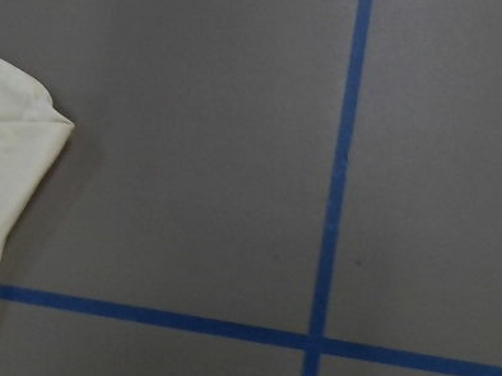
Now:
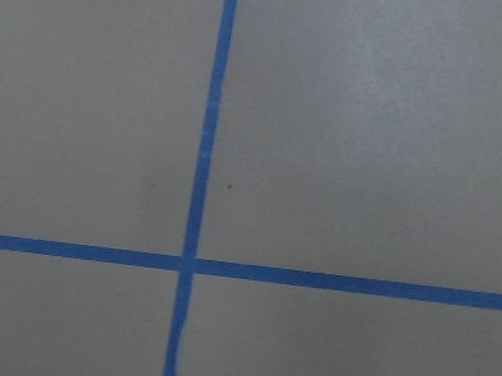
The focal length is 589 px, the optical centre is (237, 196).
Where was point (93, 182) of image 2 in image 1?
[210, 250]
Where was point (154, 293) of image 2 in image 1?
[280, 375]
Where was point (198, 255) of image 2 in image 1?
[325, 334]
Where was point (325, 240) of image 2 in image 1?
[460, 326]
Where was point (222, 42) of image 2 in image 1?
[345, 108]
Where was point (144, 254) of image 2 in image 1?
[268, 331]
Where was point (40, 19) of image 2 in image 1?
[147, 68]
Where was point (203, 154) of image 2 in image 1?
[328, 227]
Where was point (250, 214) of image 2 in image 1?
[380, 294]
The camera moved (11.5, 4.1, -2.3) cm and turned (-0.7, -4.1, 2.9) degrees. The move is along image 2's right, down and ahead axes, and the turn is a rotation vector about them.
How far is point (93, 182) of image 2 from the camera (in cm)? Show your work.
In image 1: (210, 250)
Lens distortion: small
With the camera's turn undone = (210, 250) rotated by (0.7, 4.1, -2.9) degrees = (255, 243)
Parallax in x = 255 - 93 = 162 px
Pixels from centre = 255 - 237 = 18 px
Depth = (focal length * move right - pixels from centre * move ahead) / parallax = (589 * 11.5 - 18 * (-2.3)) / 162 = (6773.5 - (-41.4)) / 162 = 6814.9 / 162 = 42.1 cm
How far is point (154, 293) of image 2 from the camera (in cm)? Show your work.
In image 1: (280, 375)
Lens distortion: small
With the camera's turn undone = (280, 375) rotated by (0.7, 4.1, -2.9) degrees = (331, 365)
Parallax in x = 331 - 154 = 177 px
Pixels from centre = 331 - 237 = 94 px
Depth = (focal length * move right - pixels from centre * move ahead) / parallax = (589 * 11.5 - 94 * (-2.3)) / 177 = (6773.5 - (-216.2)) / 177 = 6989.7 / 177 = 39.5 cm
